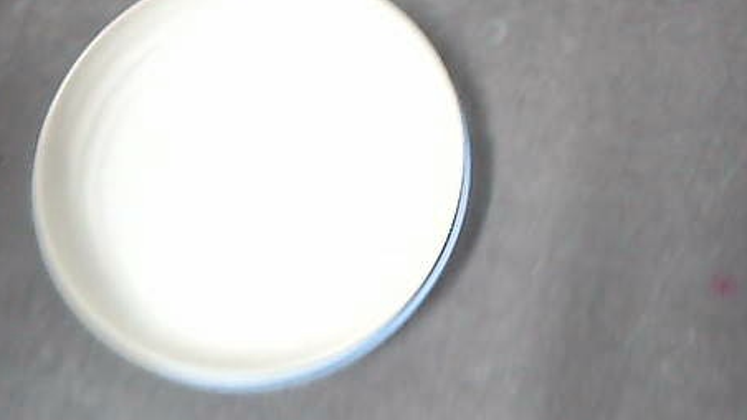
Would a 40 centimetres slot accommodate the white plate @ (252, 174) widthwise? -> yes
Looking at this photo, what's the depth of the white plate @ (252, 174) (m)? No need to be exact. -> 0.38
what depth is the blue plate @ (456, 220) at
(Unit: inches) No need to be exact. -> 13
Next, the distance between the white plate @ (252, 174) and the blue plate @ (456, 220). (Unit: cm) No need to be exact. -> 11
